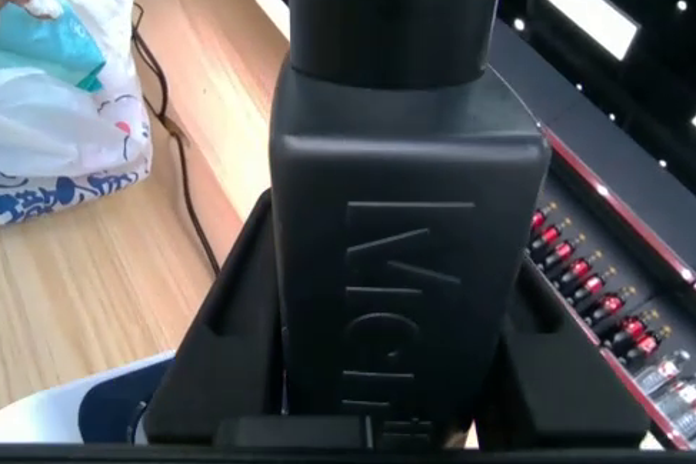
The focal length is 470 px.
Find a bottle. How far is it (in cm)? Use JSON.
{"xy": [660, 371], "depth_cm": 172.5}
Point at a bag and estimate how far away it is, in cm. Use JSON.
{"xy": [7, 146], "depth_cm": 20.9}
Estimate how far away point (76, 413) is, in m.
0.12
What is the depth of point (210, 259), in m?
0.38
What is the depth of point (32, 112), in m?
0.23
